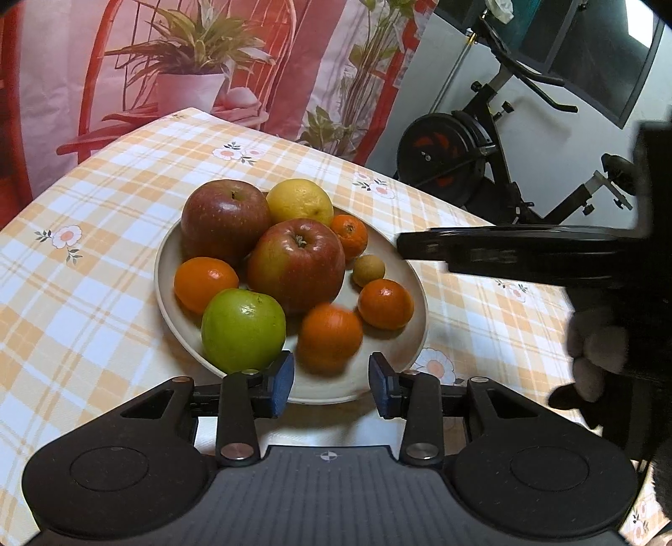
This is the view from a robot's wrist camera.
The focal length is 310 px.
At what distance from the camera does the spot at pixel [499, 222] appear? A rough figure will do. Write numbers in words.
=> one hundred fifteen centimetres
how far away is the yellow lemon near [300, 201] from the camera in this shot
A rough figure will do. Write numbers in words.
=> twenty-three centimetres
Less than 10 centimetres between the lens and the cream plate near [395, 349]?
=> no
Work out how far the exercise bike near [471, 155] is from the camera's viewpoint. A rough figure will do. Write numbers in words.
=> one hundred sixteen centimetres
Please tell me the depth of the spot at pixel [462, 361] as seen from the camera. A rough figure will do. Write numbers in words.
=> twenty-four centimetres
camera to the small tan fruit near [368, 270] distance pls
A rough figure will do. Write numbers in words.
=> twenty-five centimetres
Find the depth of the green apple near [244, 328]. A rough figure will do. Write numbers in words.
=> fifteen centimetres
